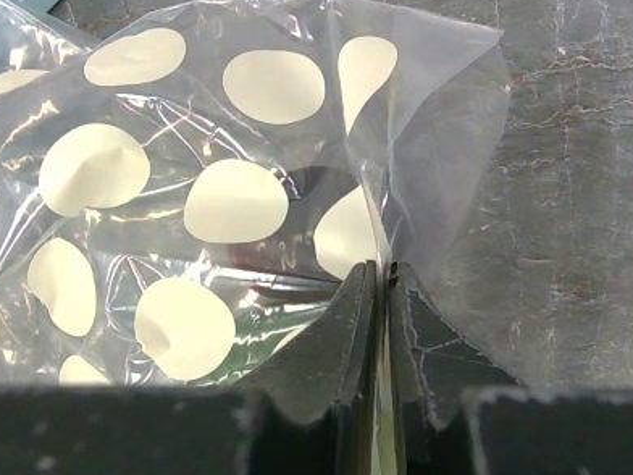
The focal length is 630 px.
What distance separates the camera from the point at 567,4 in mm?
225

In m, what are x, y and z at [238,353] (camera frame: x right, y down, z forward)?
(-0.020, 0.030, 0.171)

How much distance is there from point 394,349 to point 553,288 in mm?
143

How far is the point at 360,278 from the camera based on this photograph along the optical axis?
5.20 inches

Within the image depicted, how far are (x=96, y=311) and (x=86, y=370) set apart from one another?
0.65 inches

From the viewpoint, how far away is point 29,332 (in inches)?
7.29

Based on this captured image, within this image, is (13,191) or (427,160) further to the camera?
(427,160)

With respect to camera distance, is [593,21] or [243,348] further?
[593,21]

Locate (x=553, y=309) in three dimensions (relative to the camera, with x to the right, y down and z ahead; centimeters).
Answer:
(8.3, 2.5, 21.6)

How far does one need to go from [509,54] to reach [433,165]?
0.052 metres

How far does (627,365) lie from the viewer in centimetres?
20.6

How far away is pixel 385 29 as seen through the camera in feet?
0.800

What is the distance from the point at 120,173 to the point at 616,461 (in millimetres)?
166

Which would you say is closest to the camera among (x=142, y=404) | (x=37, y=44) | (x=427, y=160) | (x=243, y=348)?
(x=142, y=404)

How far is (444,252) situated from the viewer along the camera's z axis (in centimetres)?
23.2

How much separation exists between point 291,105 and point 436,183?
0.257 ft

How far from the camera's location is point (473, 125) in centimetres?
23.3

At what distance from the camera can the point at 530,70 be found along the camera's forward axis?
228mm

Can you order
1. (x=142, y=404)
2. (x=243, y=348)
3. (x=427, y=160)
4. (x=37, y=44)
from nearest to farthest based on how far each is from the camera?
(x=142, y=404) < (x=243, y=348) < (x=37, y=44) < (x=427, y=160)

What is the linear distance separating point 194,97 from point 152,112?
0.012 meters

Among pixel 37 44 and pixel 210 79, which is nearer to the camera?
pixel 210 79

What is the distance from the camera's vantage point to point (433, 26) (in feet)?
0.793

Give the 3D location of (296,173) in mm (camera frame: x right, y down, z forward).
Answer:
(-5, -18, 173)
